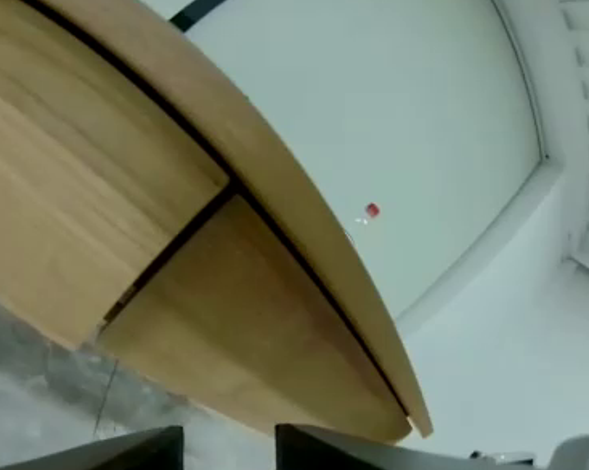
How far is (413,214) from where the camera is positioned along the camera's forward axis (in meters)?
1.239

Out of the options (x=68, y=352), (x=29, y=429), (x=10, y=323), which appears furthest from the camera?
(x=68, y=352)

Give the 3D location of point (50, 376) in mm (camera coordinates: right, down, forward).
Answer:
(-404, 222, 223)

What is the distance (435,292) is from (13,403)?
5.763ft

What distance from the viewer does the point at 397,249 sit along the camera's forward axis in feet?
4.109

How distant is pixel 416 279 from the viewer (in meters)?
1.331

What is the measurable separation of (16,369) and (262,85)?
1135mm

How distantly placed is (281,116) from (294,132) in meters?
0.080

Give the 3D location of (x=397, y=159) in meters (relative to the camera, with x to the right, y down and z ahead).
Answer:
(0.470, -0.349, 1.153)

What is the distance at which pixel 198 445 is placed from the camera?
0.391 metres

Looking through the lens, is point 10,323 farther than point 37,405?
Yes

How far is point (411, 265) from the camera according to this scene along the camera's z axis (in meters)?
1.301

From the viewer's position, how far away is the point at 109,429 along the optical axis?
0.249 metres

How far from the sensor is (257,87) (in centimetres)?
92.8

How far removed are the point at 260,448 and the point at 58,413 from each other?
2.086 feet

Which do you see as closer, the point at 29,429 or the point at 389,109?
the point at 29,429

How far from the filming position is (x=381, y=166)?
1.139m

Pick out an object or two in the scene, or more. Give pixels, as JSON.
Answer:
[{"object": "drawer", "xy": [257, 331]}]
